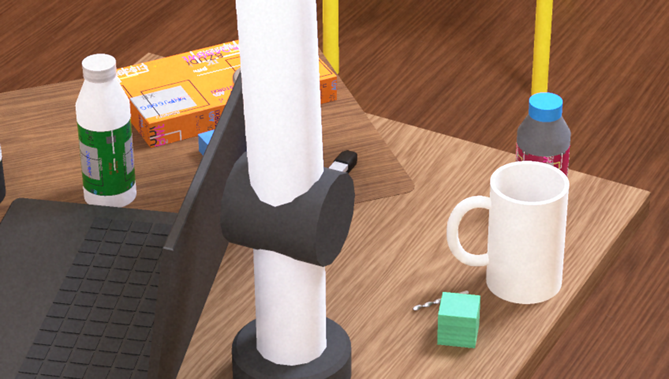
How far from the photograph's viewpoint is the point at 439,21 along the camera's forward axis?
3.645 m

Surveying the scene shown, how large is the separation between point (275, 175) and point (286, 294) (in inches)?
4.42

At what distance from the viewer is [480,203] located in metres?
1.634

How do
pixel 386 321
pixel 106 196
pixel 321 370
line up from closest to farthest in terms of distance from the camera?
pixel 321 370 < pixel 386 321 < pixel 106 196

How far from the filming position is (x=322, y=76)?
1.926 metres

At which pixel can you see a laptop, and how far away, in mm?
[110, 275], 1676 mm

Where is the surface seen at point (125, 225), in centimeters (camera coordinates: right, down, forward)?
(-18.9, 3.3, 174.0)

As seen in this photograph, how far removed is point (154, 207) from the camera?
5.863 feet

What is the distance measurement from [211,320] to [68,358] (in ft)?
0.436

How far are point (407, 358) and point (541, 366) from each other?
47.74 inches

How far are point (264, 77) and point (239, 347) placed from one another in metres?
0.273

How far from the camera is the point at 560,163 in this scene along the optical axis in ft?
5.730

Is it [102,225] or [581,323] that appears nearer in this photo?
[102,225]

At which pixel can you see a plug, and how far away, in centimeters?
(345,161), 182.5 centimeters

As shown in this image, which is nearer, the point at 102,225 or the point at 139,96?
the point at 102,225

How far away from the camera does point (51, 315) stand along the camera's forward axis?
162.9 cm

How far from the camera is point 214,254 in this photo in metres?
1.644

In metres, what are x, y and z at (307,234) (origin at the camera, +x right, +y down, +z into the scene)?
(-0.020, 0.034, 1.445)

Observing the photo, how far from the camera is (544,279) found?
1.651 meters
